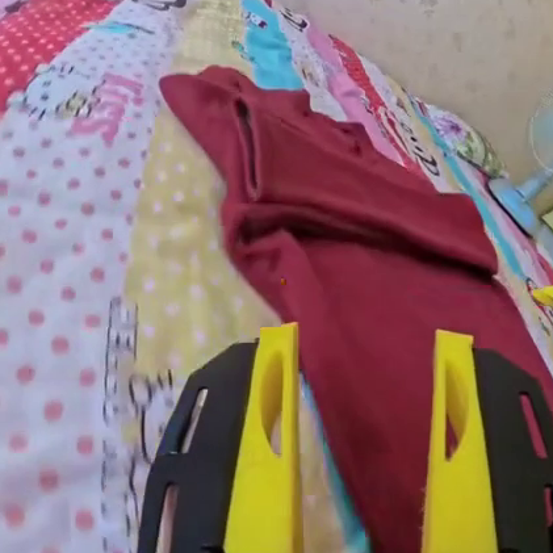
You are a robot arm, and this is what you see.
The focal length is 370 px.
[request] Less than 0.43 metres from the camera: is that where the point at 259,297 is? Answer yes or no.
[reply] Yes.
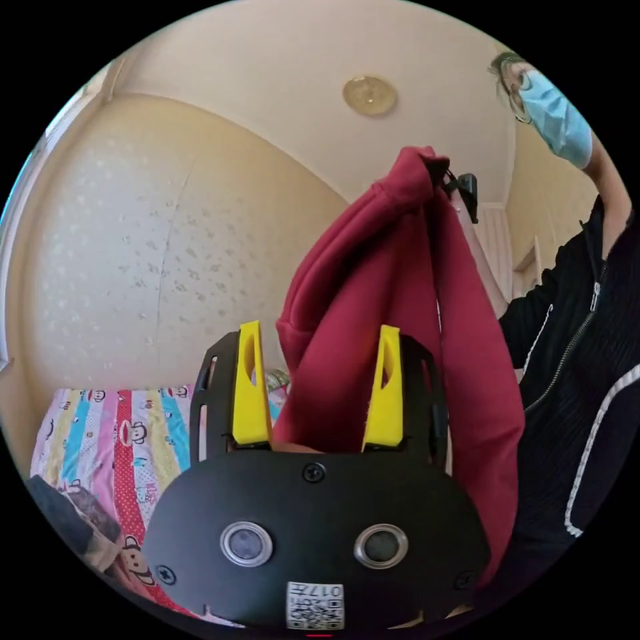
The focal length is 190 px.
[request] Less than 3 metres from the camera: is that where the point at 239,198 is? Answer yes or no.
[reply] Yes.
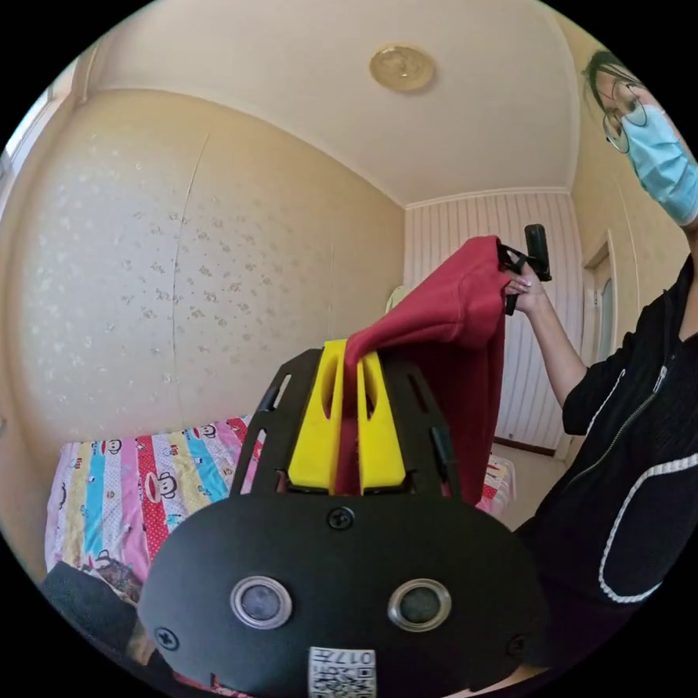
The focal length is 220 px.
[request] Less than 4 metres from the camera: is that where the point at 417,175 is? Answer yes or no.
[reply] Yes.
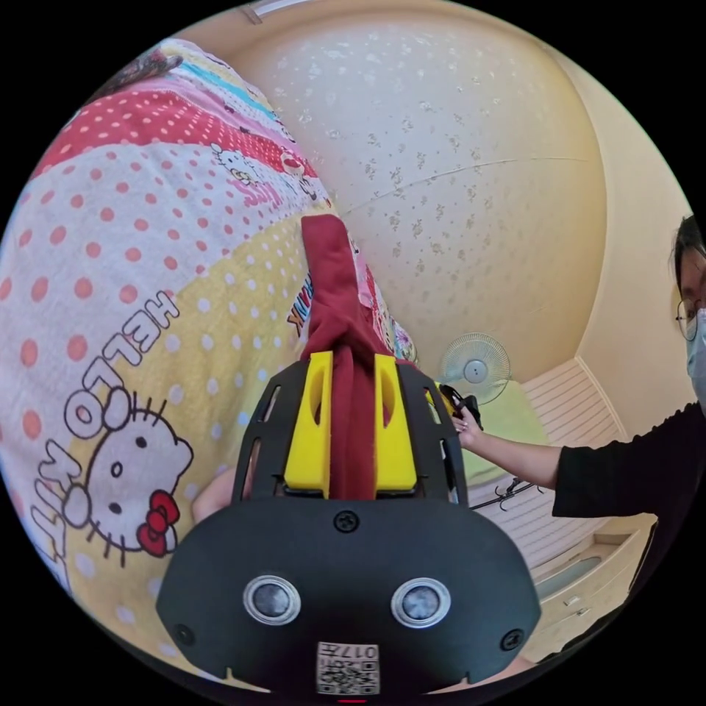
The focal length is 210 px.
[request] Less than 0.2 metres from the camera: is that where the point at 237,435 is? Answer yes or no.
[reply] Yes.
